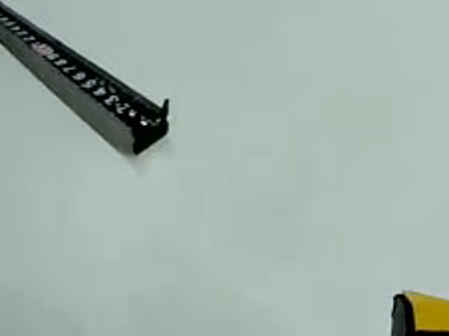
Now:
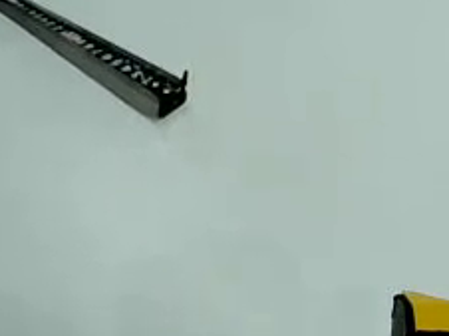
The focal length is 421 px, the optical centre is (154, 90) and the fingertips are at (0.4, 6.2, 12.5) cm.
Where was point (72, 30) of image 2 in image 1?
[44, 42]
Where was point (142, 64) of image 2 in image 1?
[118, 87]
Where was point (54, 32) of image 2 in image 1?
[26, 44]
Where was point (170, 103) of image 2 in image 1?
[147, 137]
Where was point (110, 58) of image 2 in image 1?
[83, 78]
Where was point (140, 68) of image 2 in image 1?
[115, 92]
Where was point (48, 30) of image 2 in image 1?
[20, 41]
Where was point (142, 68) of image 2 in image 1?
[118, 92]
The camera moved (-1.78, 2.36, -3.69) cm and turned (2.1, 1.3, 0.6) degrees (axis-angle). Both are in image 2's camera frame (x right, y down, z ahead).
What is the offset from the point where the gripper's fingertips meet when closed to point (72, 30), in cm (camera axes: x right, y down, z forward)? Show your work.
Same point in image 1: (44, 42)
Lens distortion: small
With the camera's turn undone = (44, 42) rotated by (-2.1, -1.3, -0.6) degrees = (34, 59)
Disparity in x = 34 - 72 = -38 px
Pixels from centre = 34 - 154 = -120 px
Depth = (focal length * move right - pixels from centre * move ahead) / disparity = (421 * (-1.78) - (-120) * (-3.69)) / (-38) = (-749.38 - 442.8) / (-38) = -1192.18 / (-38) = 31.4 cm
Right of the camera = (x - centre x) * depth / focal length = (72 - 154) * 31.4 / 421 = -6.1 cm
Down from the camera = (y - centre y) * depth / focal length = (30 - 90) * 31.4 / 421 = -4.5 cm
From the fingertips = (right, down, depth) - fingertips = (-6.1, -4.5, 31.4) - (0.4, 6.2, 12.5) = (-6.5, -10.7, 18.9) cm
Would the fingertips close on that exact spot? no
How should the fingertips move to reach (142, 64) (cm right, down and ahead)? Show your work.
Same point in image 1: (118, 87)
Lens distortion: small
With the camera's turn undone = (118, 87) rotated by (-2.1, -1.3, -0.6) degrees = (108, 103)
Disparity in y = 103 - 64 = 39 px
Pixels from centre = 103 - 90 = 13 px
Depth = (focal length * move down - pixels from centre * move ahead) / disparity = (421 * 2.36 - 13 * (-3.69)) / 39 = (993.56 - (-47.97)) / 39 = 1041.53 / 39 = 26.7 cm
Right of the camera = (x - centre x) * depth / focal length = (142 - 154) * 26.7 / 421 = -0.8 cm
Down from the camera = (y - centre y) * depth / focal length = (64 - 90) * 26.7 / 421 = -1.6 cm
From the fingertips = (right, down, depth) - fingertips = (-0.8, -1.6, 26.7) - (0.4, 6.2, 12.5) = (-1.2, -7.8, 14.2) cm
Would the fingertips close on that exact spot? no
